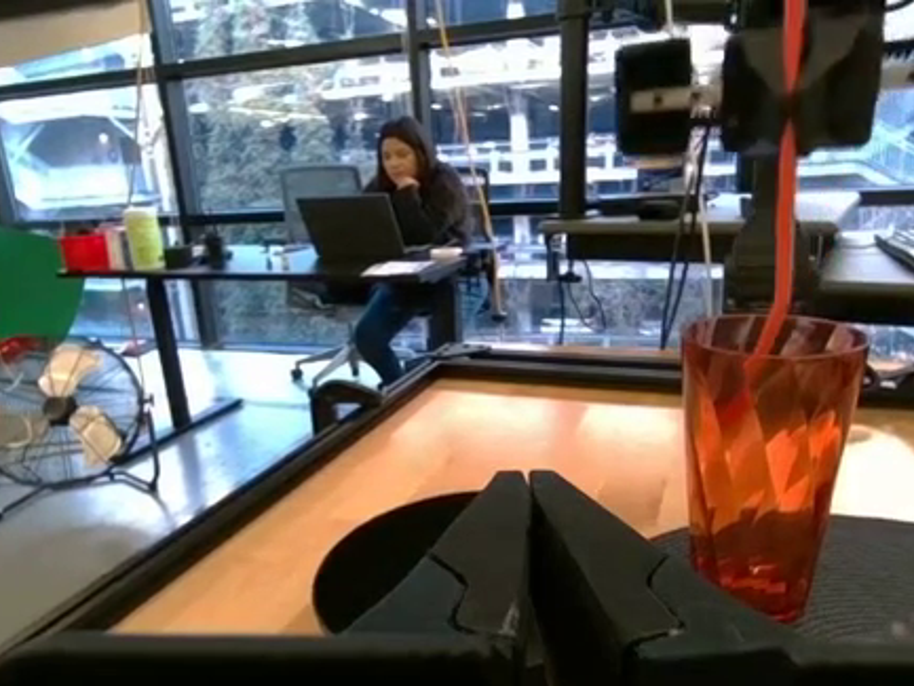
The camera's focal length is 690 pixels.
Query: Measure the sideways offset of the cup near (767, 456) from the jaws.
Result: Right: 140 millimeters.
